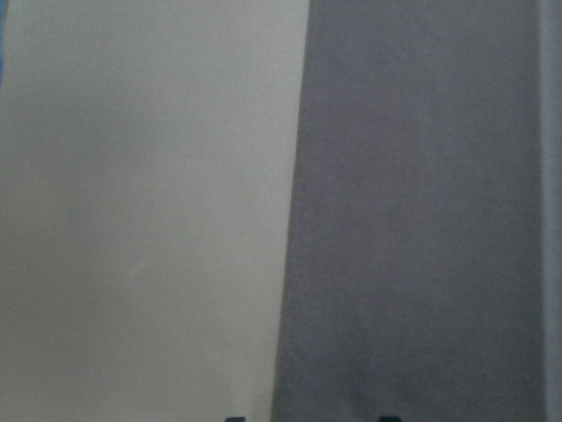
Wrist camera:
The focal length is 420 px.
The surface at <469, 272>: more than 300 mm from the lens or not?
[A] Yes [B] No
B
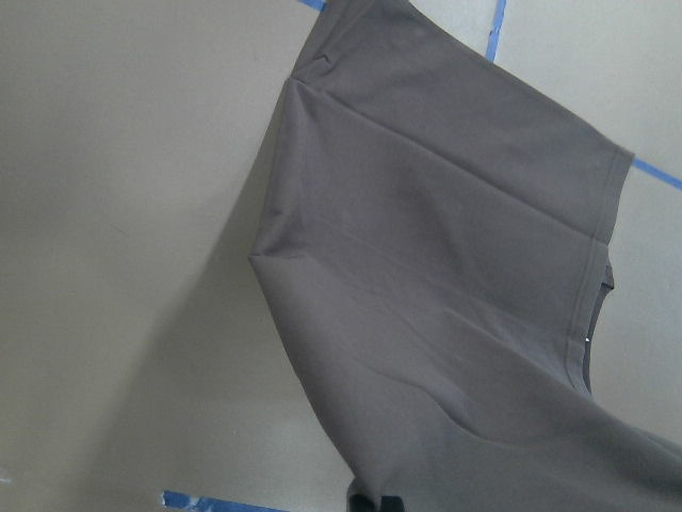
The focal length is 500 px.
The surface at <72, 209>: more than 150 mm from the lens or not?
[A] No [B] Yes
B
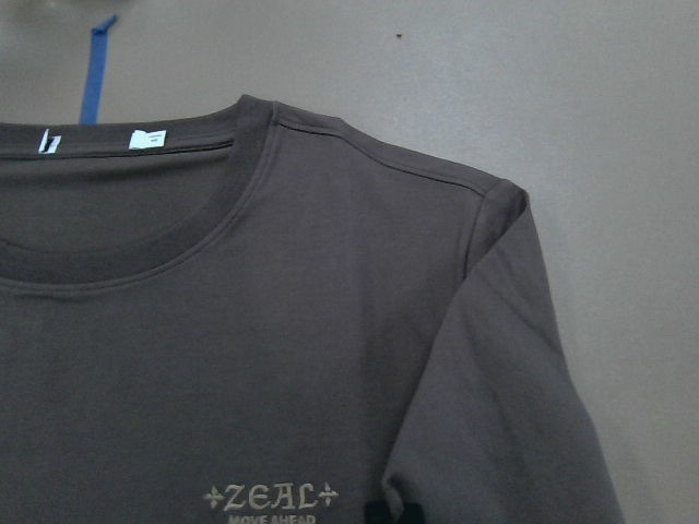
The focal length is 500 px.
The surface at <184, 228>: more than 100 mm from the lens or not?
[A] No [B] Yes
B
